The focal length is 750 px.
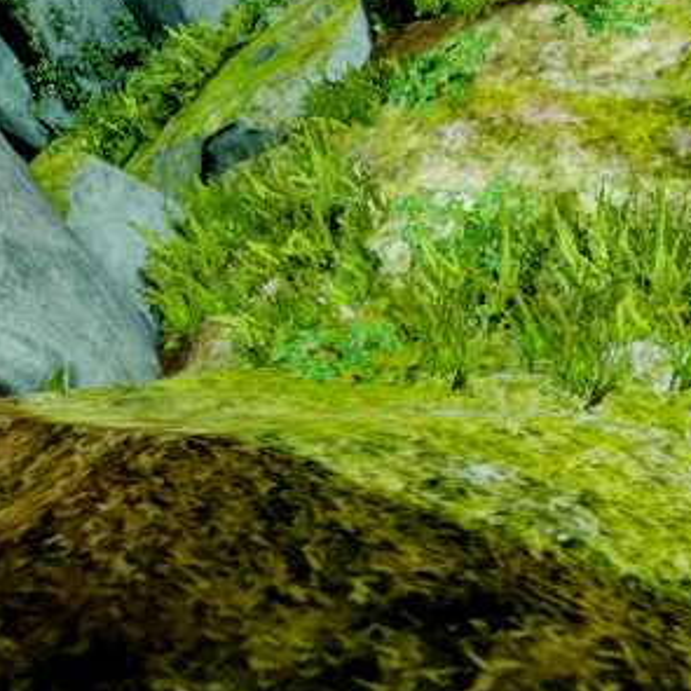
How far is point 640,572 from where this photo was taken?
4.68 ft

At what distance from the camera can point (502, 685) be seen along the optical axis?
1.11 metres

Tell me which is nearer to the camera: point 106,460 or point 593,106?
point 106,460

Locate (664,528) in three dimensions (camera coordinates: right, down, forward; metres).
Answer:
(0.57, 0.31, 1.60)

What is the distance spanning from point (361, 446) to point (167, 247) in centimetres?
271

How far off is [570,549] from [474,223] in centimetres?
202

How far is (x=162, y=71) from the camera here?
6.29 m

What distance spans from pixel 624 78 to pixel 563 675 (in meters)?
3.29

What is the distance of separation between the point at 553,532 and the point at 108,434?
2.56 feet

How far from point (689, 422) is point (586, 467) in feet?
2.41

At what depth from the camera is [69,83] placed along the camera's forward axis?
9013 millimetres

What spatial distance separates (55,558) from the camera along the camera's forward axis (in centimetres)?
102

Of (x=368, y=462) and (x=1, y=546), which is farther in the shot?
(x=368, y=462)

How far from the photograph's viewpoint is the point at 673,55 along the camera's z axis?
3738mm

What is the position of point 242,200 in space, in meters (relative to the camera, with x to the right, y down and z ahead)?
(-0.58, -0.81, 4.02)

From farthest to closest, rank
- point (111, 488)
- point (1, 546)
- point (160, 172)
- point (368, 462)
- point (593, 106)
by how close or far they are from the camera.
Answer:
1. point (160, 172)
2. point (593, 106)
3. point (368, 462)
4. point (111, 488)
5. point (1, 546)

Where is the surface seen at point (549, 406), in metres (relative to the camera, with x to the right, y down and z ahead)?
(0.59, 0.15, 2.44)

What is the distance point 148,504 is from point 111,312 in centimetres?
244

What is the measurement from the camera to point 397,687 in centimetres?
105

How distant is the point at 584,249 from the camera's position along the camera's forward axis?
313 cm

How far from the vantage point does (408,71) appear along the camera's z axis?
4278 mm

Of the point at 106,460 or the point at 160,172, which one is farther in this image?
the point at 160,172

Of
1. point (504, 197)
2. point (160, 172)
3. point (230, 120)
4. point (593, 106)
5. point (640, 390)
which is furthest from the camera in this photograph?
point (160, 172)
